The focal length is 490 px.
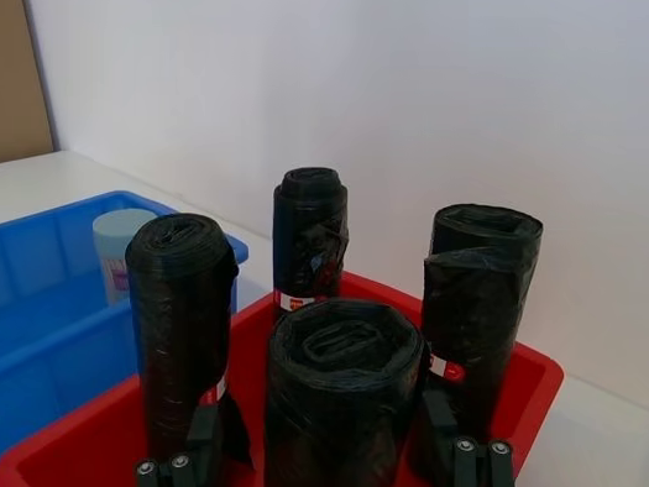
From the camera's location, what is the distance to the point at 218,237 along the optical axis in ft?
0.631

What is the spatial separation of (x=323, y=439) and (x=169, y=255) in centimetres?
8.7

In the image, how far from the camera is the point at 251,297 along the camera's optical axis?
0.455 meters

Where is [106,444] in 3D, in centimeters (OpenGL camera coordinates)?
(-10.7, -9.9, -23.1)

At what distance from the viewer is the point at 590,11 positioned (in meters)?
0.292

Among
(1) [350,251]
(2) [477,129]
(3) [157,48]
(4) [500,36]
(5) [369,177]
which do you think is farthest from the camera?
(3) [157,48]

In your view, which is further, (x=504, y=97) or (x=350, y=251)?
(x=350, y=251)

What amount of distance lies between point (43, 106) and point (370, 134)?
0.583 meters

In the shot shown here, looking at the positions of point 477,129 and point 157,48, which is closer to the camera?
point 477,129

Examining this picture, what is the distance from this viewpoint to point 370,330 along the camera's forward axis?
14.0cm

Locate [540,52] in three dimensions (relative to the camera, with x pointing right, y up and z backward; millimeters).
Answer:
(137, 121, -315)

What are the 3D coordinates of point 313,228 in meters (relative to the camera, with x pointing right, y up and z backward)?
(-0.006, 0.008, -0.252)

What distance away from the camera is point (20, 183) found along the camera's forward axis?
2.078 ft

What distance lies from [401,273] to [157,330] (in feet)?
0.975

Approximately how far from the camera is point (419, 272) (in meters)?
0.438

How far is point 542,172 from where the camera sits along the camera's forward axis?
1.119 ft

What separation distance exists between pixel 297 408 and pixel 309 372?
1.1 centimetres

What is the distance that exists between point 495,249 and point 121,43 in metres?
0.550

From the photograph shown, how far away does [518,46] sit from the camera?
322 millimetres

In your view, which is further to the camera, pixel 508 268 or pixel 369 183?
pixel 369 183

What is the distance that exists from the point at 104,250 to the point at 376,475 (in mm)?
288

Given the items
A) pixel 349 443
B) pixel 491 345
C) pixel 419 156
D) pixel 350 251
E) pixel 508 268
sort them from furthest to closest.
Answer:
1. pixel 350 251
2. pixel 419 156
3. pixel 491 345
4. pixel 508 268
5. pixel 349 443

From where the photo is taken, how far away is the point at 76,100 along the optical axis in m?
0.698
